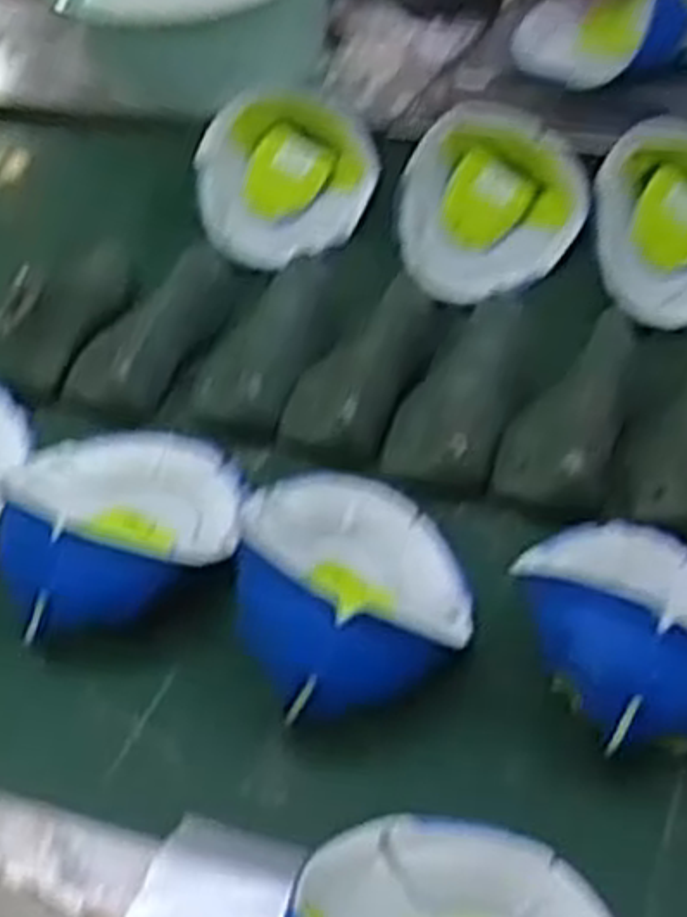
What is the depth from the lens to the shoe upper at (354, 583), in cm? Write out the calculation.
Edges: (337, 472), (337, 718)
True span across the line of sight ≈ 14.9 cm
Span in pixels = 718 - 472 = 246 px
Focal length ≈ 1300 px
Depth = focal length × true span / span in pixels = 1300 × 14.9 / 246 = 78.7 cm
